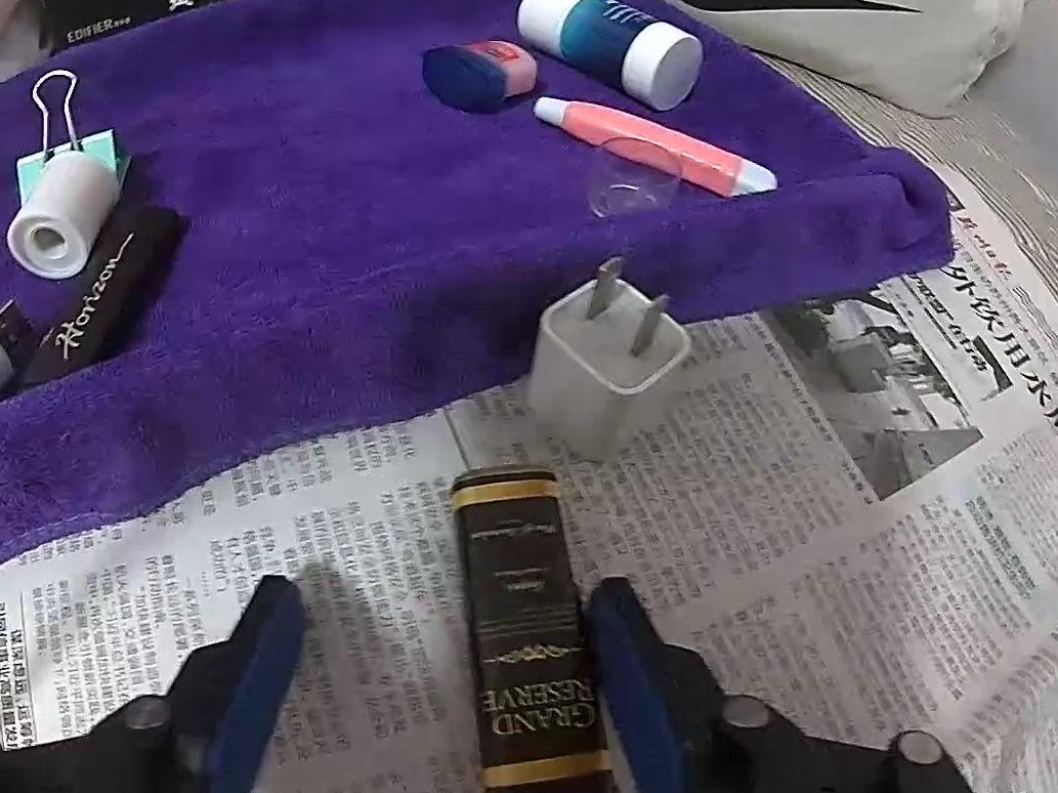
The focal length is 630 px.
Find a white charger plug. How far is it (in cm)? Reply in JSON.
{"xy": [609, 353], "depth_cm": 12.5}
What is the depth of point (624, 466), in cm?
14.2
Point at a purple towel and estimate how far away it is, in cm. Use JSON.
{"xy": [297, 317], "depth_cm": 11.6}
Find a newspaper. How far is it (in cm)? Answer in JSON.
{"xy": [900, 511], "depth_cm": 13.3}
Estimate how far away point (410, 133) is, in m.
0.21
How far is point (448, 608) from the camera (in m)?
0.12
